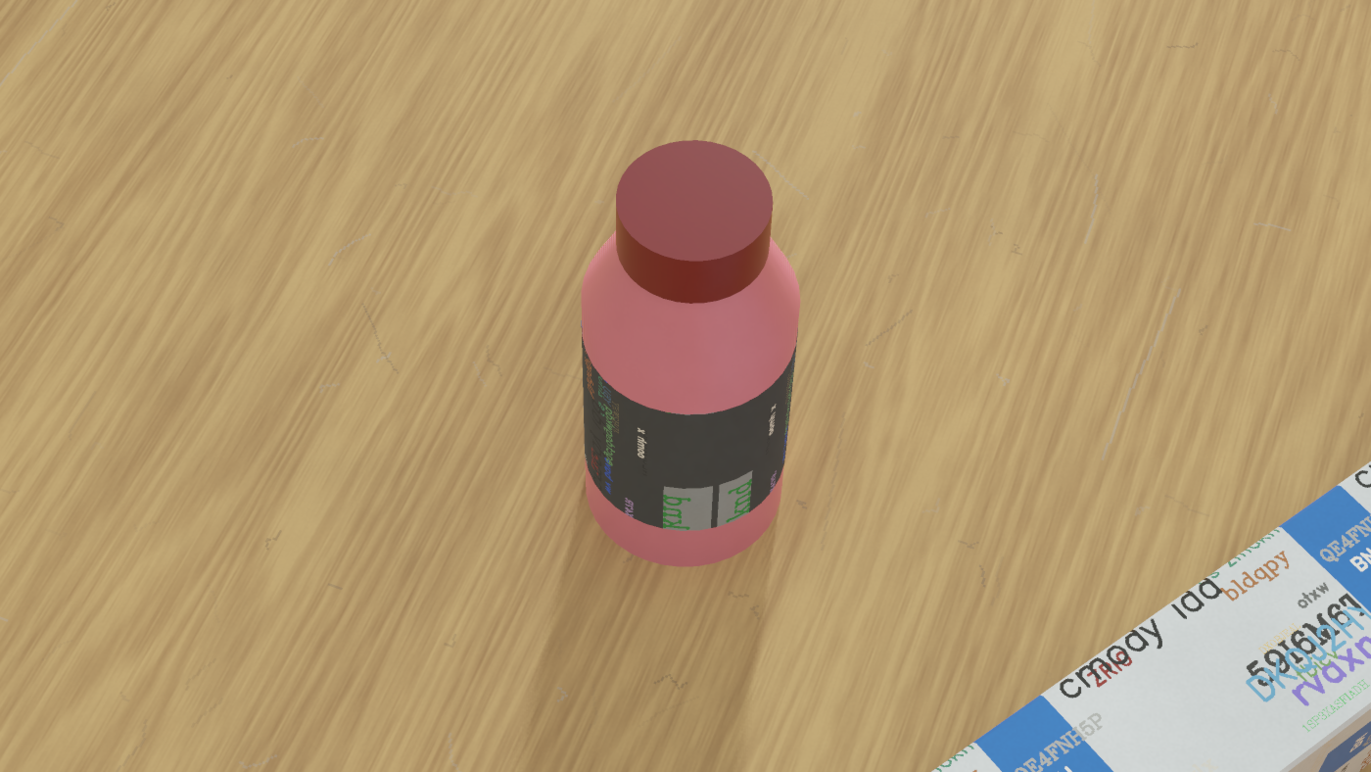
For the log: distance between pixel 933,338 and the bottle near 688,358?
11.2 cm
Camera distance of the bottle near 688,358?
46.0 cm
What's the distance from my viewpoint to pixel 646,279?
45.2 cm
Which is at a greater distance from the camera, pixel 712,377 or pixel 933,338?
pixel 933,338
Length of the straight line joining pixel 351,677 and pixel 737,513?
8.9 cm
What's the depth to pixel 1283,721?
45.2 cm
